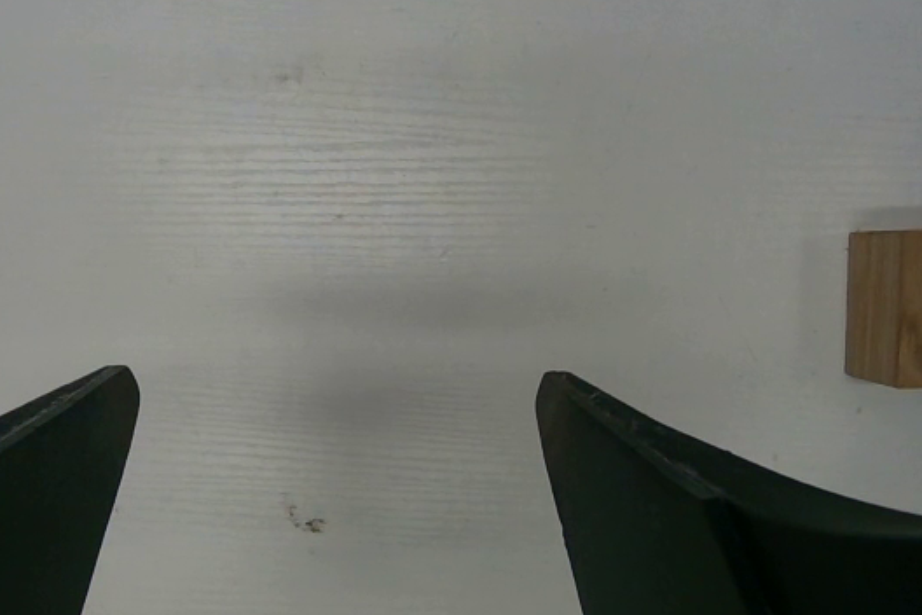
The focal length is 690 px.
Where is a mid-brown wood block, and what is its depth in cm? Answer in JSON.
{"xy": [886, 304], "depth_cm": 25.3}
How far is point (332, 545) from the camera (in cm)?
28.8
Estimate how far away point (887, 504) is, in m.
0.281
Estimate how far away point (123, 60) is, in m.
0.276
